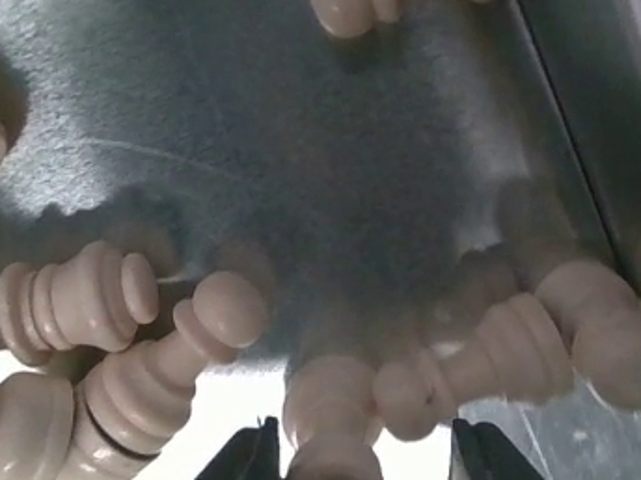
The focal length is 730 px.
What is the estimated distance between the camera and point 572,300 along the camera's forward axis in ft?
0.34

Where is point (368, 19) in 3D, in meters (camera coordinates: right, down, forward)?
(0.006, -0.029, 0.096)

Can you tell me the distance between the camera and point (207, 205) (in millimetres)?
113

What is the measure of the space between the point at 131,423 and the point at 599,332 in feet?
0.21

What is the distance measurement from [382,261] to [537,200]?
26 millimetres

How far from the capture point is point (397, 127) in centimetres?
11.0

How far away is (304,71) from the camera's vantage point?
10.9 cm

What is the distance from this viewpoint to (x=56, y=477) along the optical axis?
10.4cm

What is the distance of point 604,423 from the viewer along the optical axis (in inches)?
4.70

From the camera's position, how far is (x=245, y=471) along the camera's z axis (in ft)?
0.26

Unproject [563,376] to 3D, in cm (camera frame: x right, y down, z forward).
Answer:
(3.4, 1.9, 10.2)

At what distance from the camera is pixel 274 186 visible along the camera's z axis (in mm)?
113

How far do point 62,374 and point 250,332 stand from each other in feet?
0.09

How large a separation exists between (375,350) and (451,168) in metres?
0.03

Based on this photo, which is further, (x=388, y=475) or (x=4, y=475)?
(x=388, y=475)

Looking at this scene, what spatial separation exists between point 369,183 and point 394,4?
29 mm

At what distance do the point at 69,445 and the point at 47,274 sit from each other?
0.95 inches

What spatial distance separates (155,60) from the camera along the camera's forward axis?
0.356ft

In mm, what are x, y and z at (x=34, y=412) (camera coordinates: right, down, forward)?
(-39, 23, 100)
